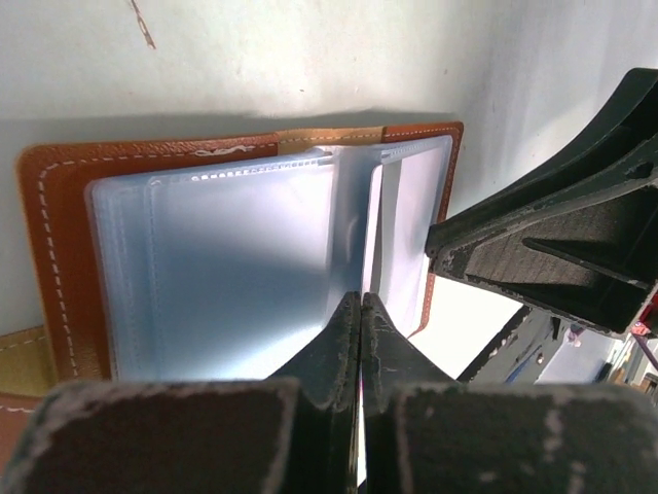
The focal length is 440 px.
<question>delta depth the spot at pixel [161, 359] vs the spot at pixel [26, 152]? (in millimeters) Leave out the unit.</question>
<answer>30</answer>
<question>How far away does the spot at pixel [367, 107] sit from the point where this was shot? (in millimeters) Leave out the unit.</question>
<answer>149</answer>
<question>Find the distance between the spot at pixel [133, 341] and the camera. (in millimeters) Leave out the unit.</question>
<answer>112</answer>
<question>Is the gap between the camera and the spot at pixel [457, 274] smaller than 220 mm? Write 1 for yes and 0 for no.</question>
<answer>1</answer>
